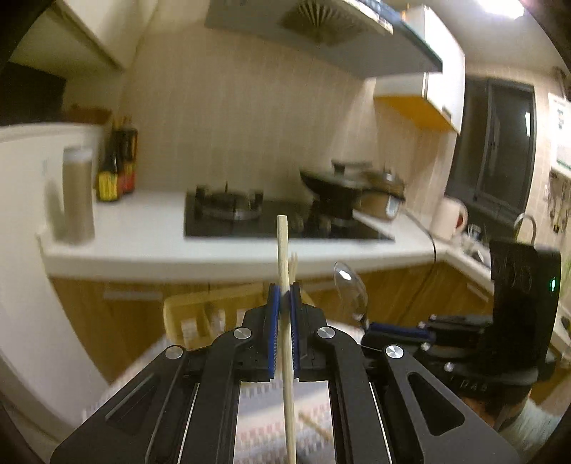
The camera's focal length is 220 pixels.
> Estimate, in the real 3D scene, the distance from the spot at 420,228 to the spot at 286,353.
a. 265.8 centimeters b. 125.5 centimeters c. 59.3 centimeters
b. 125.5 centimeters
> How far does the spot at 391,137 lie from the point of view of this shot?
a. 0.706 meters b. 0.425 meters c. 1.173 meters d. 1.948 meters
c. 1.173 meters
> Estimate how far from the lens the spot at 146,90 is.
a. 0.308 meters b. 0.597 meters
b. 0.597 meters
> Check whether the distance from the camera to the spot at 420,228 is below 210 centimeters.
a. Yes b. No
a. Yes
